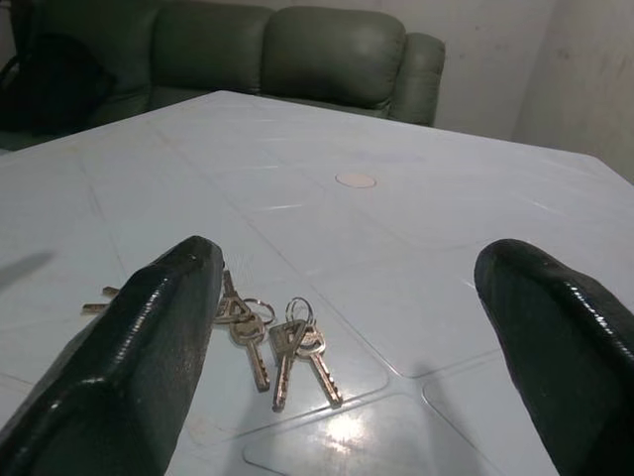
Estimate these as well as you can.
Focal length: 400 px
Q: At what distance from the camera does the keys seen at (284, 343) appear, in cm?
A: 21.9cm
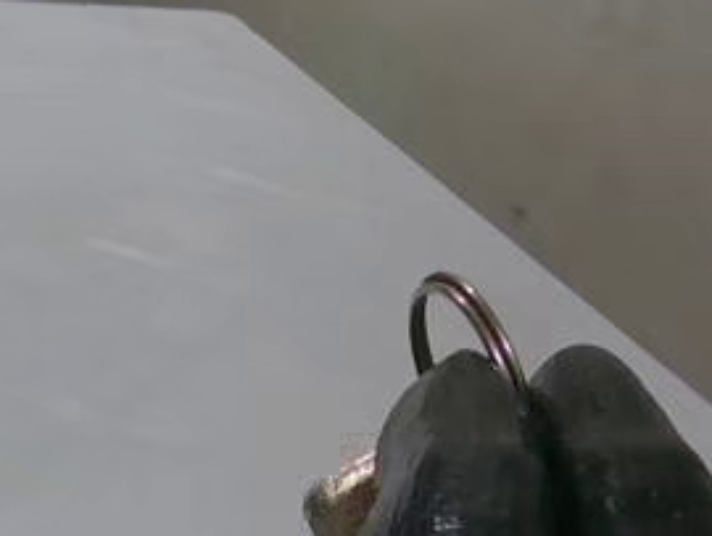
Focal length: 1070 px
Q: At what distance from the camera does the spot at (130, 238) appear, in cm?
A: 45.1cm
